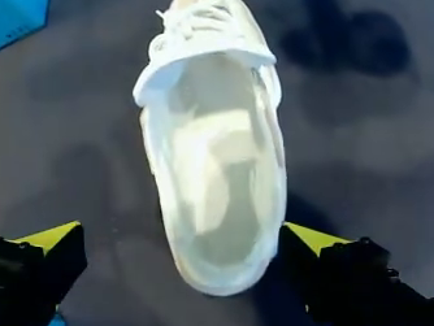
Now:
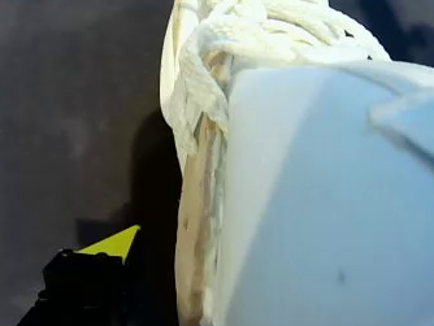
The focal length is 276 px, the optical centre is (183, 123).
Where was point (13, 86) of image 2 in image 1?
[77, 80]
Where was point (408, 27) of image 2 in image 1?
[351, 16]
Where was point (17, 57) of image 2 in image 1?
[79, 62]
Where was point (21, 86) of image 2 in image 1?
[83, 79]
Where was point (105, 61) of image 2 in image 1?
[134, 61]
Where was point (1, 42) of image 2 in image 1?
[67, 53]
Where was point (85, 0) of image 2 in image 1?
[119, 25]
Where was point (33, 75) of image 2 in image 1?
[90, 73]
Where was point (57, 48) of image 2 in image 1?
[104, 56]
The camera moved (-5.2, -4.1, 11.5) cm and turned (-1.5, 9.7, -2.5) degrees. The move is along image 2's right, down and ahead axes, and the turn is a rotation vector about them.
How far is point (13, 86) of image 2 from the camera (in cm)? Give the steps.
Same point in image 1: (77, 80)
Lens distortion: too large to triangulate
Depth: about 18.0 cm
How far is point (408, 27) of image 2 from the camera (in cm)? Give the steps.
Same point in image 1: (351, 16)
Lens distortion: too large to triangulate
Depth: about 18.6 cm
